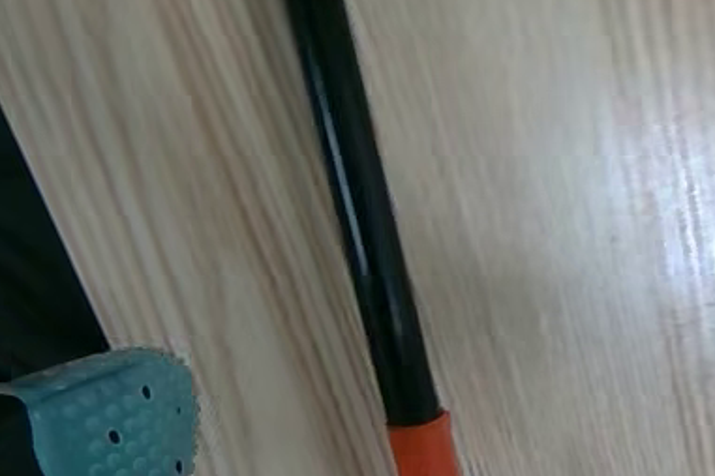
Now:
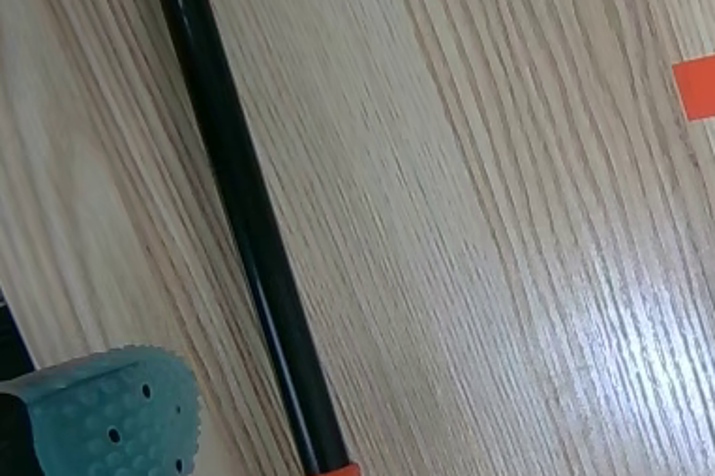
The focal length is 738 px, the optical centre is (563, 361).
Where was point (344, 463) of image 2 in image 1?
[434, 414]
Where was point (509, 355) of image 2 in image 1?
[630, 281]
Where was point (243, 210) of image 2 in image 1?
[325, 80]
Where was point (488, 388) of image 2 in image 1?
[601, 319]
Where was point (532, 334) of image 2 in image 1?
[660, 259]
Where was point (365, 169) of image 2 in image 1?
[479, 28]
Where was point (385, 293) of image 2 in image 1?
[491, 194]
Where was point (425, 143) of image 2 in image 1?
out of view
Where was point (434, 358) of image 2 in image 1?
[542, 279]
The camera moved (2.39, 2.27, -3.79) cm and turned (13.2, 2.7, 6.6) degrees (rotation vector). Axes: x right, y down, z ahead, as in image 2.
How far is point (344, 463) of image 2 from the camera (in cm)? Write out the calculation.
Match in image 1: (434, 414)
Lens distortion: small
Corrected for the turn = (434, 414) rotated by (-13.2, -2.7, -6.6) degrees = (408, 610)
Parallax in y = 610 - 463 = 147 px
Pixels from centre = 610 - 361 = 249 px
Depth = (focal length × move down - pixels from centre × move ahead) / parallax = (738 × 2.27 - 249 × (-3.79)) / 147 = (1675.26 - (-943.71)) / 147 = 2618.97 / 147 = 17.8 cm
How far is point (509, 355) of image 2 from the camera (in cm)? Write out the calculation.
Match in image 1: (630, 281)
Lens distortion: small
Corrected for the turn = (630, 281) rotated by (-13.2, -2.7, -6.6) degrees = (595, 446)
Parallax in y = 446 - 355 = 91 px
Pixels from centre = 446 - 361 = 85 px
Depth = (focal length × move down - pixels from centre × move ahead) / parallax = (738 × 2.27 - 85 × (-3.79)) / 91 = (1675.26 - (-322.15)) / 91 = 1997.41 / 91 = 21.9 cm
